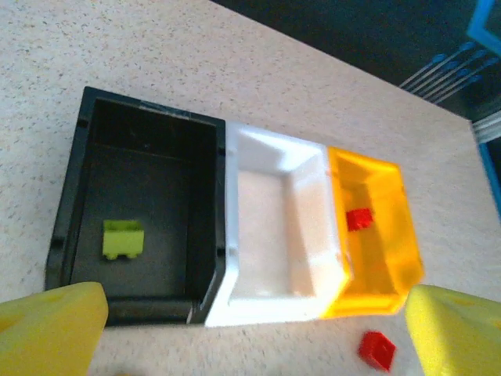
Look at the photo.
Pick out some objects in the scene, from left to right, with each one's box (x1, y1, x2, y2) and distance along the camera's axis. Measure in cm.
black bin: [45, 87, 225, 325], 32.2 cm
green toy block: [103, 220, 144, 260], 25.0 cm
white bin: [206, 122, 346, 326], 35.1 cm
yellow bin: [323, 147, 424, 319], 38.2 cm
red toy block: [346, 208, 373, 231], 38.8 cm
red toy block: [359, 331, 396, 372], 34.6 cm

